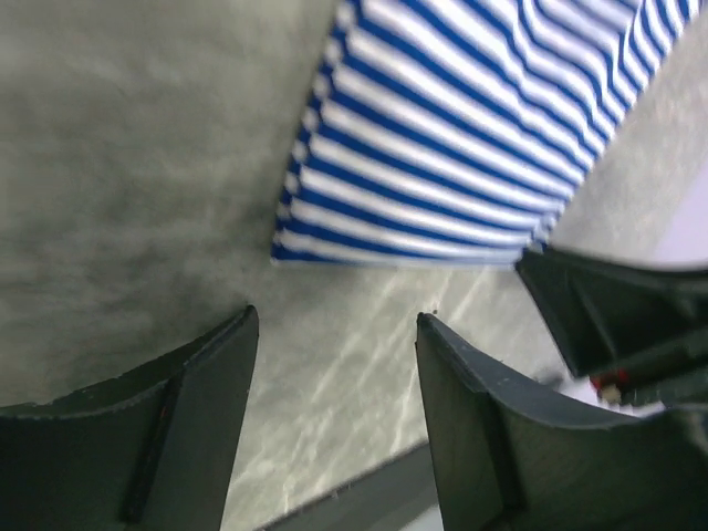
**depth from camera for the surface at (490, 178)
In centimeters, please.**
About 17.0 centimetres.

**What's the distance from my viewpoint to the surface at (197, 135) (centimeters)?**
11.1 centimetres, roughly.

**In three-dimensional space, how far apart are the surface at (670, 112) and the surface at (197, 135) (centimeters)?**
Roughly 41.5 centimetres.

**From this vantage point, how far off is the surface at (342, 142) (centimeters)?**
That's 12.6 centimetres.

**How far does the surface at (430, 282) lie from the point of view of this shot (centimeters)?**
That's 22.5 centimetres.

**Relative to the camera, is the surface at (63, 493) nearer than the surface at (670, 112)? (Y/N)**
Y

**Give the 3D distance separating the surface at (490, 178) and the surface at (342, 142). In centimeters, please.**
Roughly 7.2 centimetres.

